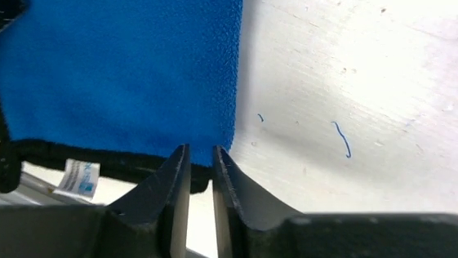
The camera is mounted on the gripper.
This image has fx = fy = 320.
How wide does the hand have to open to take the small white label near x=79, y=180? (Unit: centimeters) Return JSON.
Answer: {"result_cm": 2}
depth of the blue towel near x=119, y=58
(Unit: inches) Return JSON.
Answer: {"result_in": 7}
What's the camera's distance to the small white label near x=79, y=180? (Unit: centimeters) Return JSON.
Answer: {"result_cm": 19}
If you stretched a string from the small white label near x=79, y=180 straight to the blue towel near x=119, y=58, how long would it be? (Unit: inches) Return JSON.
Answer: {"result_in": 3}
